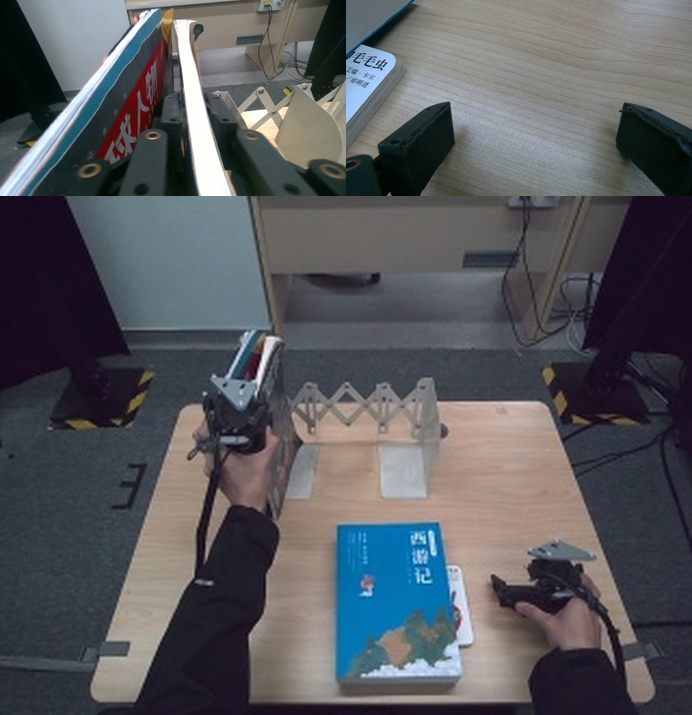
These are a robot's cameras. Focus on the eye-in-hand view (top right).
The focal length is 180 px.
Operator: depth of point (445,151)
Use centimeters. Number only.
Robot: 8.0
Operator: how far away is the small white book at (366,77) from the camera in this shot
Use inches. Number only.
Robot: 4.1
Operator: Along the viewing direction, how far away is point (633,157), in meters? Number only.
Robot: 0.076
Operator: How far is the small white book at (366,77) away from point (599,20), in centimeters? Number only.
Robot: 16.7
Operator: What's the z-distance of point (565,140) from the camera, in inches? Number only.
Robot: 3.9
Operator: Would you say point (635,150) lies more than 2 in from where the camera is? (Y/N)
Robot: Y
